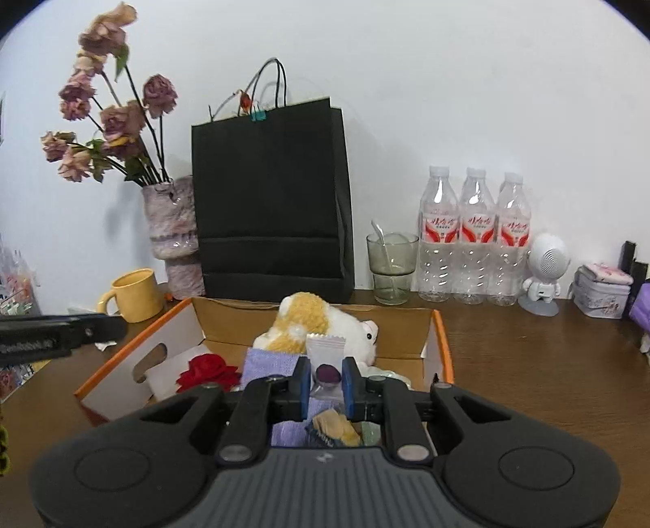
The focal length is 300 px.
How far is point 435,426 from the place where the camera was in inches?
3.15

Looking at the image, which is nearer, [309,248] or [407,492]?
[407,492]

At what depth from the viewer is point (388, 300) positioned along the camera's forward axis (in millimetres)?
509

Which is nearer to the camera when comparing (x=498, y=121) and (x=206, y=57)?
(x=498, y=121)

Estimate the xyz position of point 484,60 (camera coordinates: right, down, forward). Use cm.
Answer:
(26.7, -39.0, 34.0)

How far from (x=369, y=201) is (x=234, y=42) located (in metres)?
0.432

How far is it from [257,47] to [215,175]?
282mm

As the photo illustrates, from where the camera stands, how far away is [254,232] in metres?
0.465

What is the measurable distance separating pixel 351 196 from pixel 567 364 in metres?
0.443

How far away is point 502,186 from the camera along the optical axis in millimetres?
424

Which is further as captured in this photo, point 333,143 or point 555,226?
point 555,226

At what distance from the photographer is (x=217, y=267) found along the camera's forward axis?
50.5 centimetres

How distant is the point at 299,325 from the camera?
12.09 inches

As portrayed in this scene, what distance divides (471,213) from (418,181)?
10.8 centimetres

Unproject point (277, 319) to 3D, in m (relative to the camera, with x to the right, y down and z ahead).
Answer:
(-0.052, 0.028, 0.321)

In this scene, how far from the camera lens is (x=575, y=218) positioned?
404 millimetres

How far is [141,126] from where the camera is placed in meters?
0.376

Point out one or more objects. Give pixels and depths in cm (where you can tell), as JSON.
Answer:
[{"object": "box", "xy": [440, 337], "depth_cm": 27.6}, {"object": "clear snack sachet", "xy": [325, 358]}, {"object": "purple cloth", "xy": [267, 363], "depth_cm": 29.0}, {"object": "glass", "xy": [392, 266]}, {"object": "yellow-and-white plush toy", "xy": [308, 320], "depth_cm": 30.7}, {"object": "white figurine", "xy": [544, 276], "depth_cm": 41.3}]
